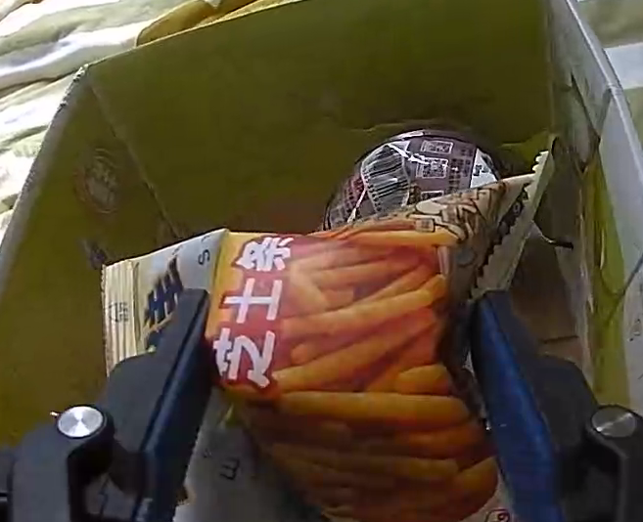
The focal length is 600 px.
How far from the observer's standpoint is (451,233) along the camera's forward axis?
0.116 m

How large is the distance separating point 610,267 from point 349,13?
157 mm

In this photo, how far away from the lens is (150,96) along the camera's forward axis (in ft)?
0.954

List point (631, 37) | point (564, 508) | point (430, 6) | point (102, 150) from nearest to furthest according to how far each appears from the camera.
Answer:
point (564, 508) → point (430, 6) → point (102, 150) → point (631, 37)

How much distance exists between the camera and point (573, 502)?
71mm

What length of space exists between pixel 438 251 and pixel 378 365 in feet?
0.082

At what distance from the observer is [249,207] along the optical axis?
33.8 centimetres

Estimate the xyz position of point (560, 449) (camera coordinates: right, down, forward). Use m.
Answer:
(0.032, 0.027, 0.076)

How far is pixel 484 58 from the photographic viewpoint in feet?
0.848

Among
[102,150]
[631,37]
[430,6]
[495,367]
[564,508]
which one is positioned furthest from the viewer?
[631,37]

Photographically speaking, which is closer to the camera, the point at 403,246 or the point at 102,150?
the point at 403,246

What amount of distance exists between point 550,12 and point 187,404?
0.220 m

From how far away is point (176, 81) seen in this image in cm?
28.5

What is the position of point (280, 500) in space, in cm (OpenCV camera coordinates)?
(-0.9, 5.2, 12.3)

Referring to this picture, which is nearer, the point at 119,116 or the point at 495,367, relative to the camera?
the point at 495,367

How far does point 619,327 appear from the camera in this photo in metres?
0.182

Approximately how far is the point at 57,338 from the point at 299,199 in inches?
5.99

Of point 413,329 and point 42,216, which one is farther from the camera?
point 42,216

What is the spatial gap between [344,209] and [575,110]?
10.2 centimetres

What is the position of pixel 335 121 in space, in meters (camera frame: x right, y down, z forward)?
(0.007, -0.070, 0.298)

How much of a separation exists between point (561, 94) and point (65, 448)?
23.5 centimetres

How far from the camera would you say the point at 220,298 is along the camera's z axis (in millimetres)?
116

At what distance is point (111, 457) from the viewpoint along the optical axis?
0.080 meters
